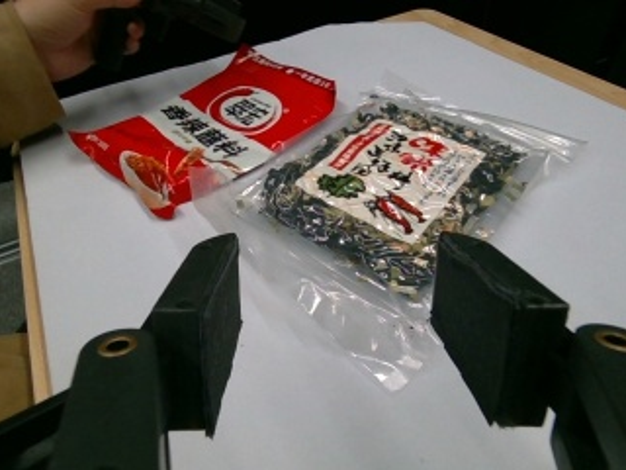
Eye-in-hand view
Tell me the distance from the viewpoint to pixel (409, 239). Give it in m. About 0.277 m from the camera.
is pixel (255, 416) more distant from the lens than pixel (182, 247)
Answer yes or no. no
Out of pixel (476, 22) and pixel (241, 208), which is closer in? The closer one is pixel (241, 208).
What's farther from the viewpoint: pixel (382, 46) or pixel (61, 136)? I'd go with pixel (382, 46).
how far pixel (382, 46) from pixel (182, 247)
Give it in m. 0.368 m or so.
